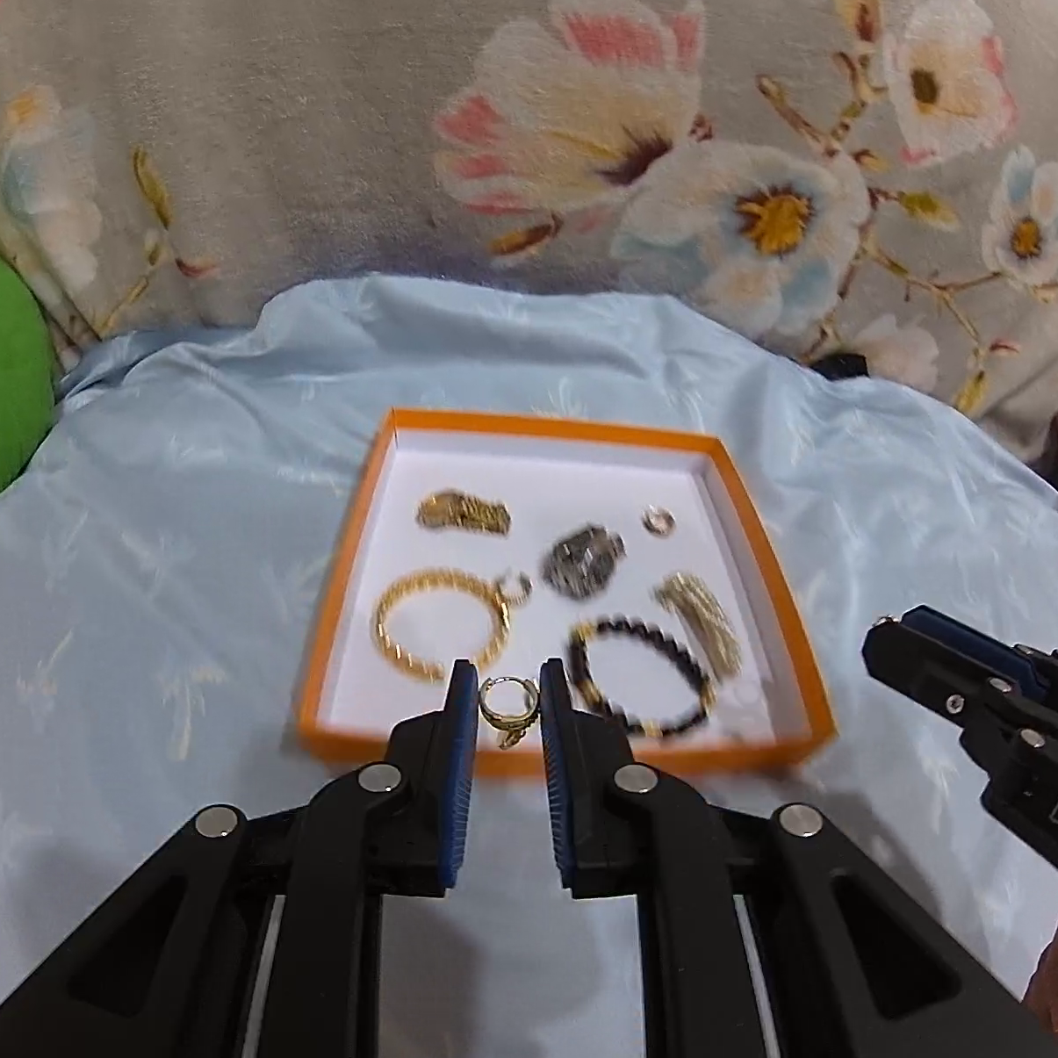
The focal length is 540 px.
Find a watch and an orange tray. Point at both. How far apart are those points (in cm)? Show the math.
Watch: at (586, 562), depth ≈ 25.8 cm
Orange tray: at (629, 758), depth ≈ 8.5 cm
Difference across the image ≈ 3.1 cm
Depth difference = 25.8 - 8.5 = 17.3 cm
Straight-line distance = √(difference across the image² + depth difference²) = √(3.1² + 17.3²) = 17.6 cm
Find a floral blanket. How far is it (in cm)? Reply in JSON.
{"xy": [595, 140], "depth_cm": 29.3}
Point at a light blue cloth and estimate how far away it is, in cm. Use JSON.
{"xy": [112, 667], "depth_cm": 19.5}
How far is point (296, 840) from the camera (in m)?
0.068
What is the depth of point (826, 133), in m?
0.261
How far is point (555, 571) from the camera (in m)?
0.260
